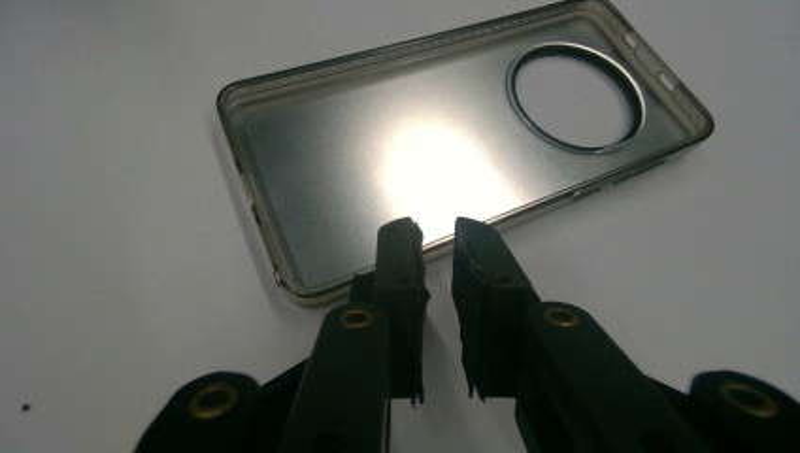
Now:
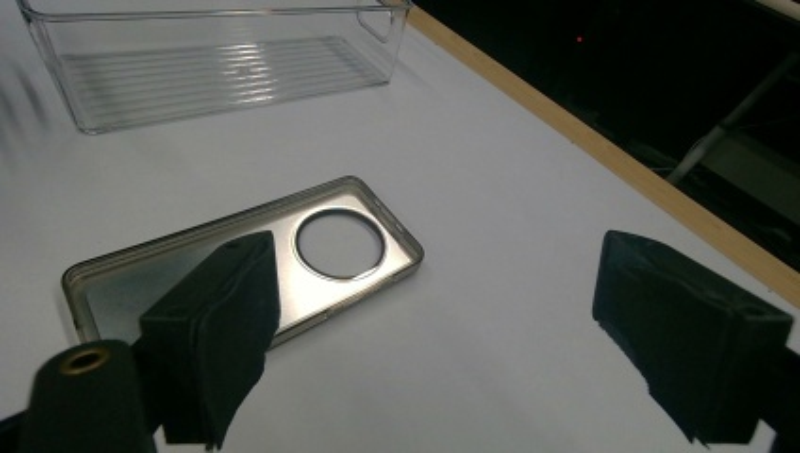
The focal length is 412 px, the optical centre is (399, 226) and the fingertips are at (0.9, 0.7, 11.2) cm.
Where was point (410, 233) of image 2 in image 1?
[687, 90]
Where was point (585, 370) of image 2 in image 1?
out of view
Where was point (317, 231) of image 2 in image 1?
[538, 77]
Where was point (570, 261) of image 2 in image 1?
out of view
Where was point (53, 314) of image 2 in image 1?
[208, 146]
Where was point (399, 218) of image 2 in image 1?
[668, 63]
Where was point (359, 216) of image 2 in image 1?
[597, 60]
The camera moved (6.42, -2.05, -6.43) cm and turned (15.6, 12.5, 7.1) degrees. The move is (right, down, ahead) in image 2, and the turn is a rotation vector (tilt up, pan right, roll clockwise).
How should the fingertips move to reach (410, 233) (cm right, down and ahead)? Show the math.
Match in image 1: (687, 90)
Lens distortion: small
With the camera's turn undone = (687, 90) rotated by (-15.6, -12.5, -7.1) degrees = (549, 191)
Shift in x = 549 - 410 = 139 px
Pixels from centre = 549 - 399 = 150 px
Depth = (focal length · move right - pixels from centre · move ahead) / shift = (412 · 6.42 - 150 · (-6.43)) / 139 = (2645.04 - (-964.5)) / 139 = 3609.54 / 139 = 26.0 cm
Right of the camera = (x - centre x) · depth / focal length = (410 - 399) · 26.0 / 412 = 0.7 cm
Down from the camera = (y - centre y) · depth / focal length = (233 - 226) · 26.0 / 412 = 0.4 cm
Offset = (right, down, depth) - fingertips = (0.7, 0.4, 26.0) - (0.9, 0.7, 11.2) = (-0.2, -0.3, 14.8) cm
If I closed now, would that point be between the fingertips? no
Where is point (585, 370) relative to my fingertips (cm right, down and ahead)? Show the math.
Match in image 1: out of view, so can't triangulate
Depth by eye ≈ 22.8 cm
Right of the camera ≈ 10.4 cm
Down from the camera ≈ 8.1 cm
Offset = (right, down, depth) - fingertips = (10.4, 8.1, 22.8) - (0.9, 0.7, 11.2) = (9.5, 7.4, 11.6) cm
If I closed now, would that point be between the fingertips? no
